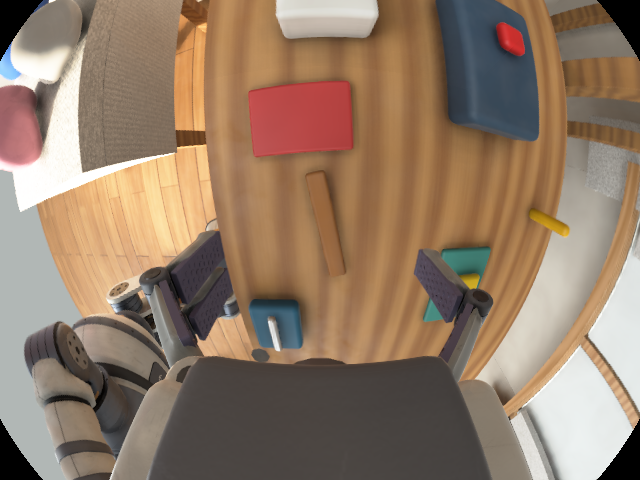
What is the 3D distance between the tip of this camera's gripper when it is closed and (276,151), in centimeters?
13.7

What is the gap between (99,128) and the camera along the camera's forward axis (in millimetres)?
246

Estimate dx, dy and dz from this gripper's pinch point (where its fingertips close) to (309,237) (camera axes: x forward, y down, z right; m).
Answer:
(0.126, -0.017, -0.013)

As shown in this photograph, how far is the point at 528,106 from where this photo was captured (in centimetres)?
13.0

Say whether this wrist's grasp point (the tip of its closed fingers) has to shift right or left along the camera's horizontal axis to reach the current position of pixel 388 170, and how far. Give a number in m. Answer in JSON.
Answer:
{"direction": "right", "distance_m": 0.074}

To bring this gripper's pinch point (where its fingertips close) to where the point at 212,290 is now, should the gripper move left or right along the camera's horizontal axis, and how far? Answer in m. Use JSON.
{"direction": "left", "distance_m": 0.061}

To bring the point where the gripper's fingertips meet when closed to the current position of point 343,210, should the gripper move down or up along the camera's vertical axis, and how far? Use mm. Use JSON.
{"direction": "up", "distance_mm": 47}

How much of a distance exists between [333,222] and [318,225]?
17 mm

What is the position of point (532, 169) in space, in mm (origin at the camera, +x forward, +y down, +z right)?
(208, -105, 317)

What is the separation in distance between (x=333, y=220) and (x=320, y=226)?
0.052ft

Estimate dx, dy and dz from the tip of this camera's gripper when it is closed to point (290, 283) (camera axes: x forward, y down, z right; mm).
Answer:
(153, 43, -40)

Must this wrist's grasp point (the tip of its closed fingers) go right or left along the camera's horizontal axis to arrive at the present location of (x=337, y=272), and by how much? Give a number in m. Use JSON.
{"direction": "right", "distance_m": 0.021}

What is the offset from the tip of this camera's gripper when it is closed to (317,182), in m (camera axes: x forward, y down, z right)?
(0.091, -0.073, -0.003)

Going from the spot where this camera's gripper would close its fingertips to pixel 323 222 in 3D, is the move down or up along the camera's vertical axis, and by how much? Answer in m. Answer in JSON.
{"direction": "up", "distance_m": 0.033}

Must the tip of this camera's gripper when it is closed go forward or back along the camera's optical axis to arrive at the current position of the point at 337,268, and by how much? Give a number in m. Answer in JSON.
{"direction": "forward", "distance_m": 0.133}

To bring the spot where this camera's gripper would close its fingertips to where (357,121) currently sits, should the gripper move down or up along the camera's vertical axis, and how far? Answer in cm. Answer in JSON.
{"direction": "up", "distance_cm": 13.6}

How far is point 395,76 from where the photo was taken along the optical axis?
180mm

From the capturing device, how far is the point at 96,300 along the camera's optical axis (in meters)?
1.348

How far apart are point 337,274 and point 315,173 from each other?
124 mm

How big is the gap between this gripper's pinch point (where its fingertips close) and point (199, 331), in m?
0.080
